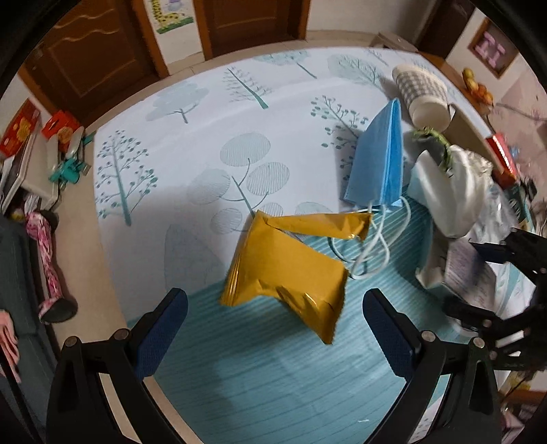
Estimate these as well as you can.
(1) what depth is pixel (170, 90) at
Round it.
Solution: 7 inches
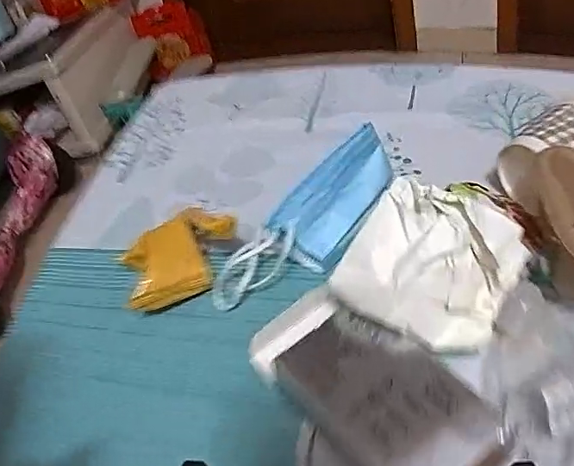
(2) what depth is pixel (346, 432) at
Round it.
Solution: 9 inches
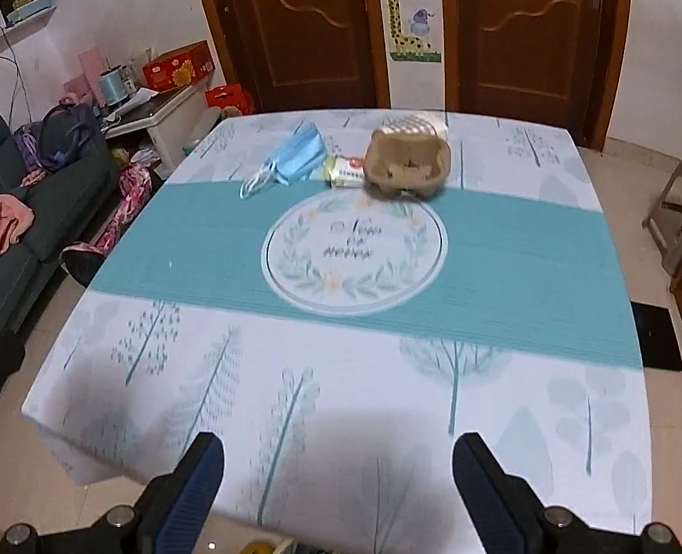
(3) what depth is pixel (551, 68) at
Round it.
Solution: 66 inches
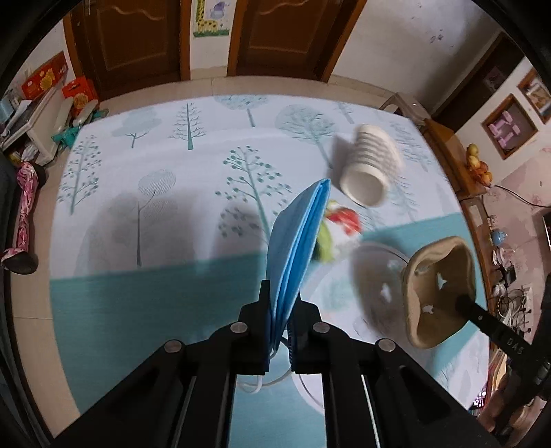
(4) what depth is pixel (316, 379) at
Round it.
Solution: 6 inches
